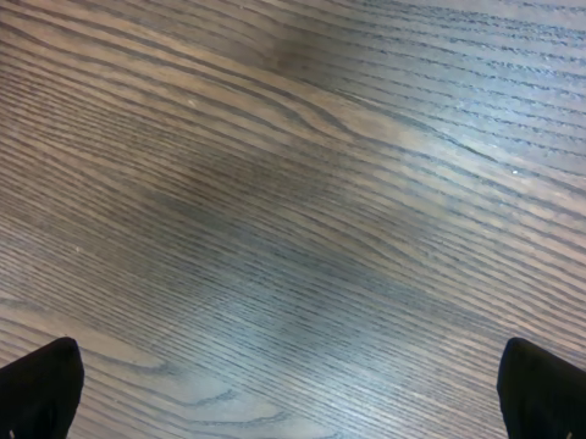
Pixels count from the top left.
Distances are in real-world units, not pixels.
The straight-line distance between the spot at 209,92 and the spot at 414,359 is 161 mm.
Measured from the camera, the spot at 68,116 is 192 mm away.
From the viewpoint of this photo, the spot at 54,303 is 218 mm away.
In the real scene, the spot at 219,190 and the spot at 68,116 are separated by 84 mm, point to point.
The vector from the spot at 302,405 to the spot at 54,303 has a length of 149 mm.
